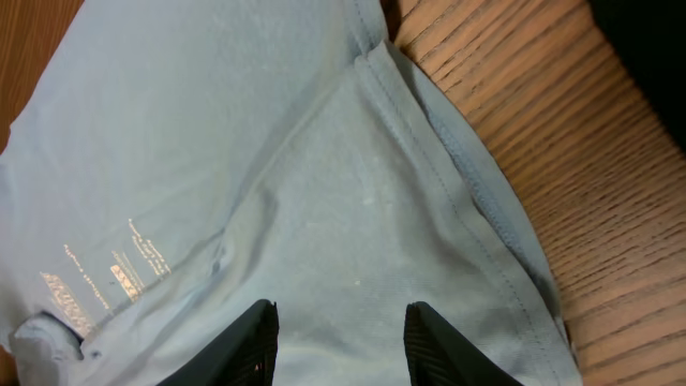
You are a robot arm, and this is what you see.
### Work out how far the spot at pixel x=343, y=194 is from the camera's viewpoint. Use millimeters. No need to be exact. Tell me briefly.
About 189 millimetres from the camera.

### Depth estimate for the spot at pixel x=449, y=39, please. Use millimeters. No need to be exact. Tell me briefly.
Its depth is about 143 millimetres.

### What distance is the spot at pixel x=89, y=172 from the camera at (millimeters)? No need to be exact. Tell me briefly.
Maybe 286 millimetres.

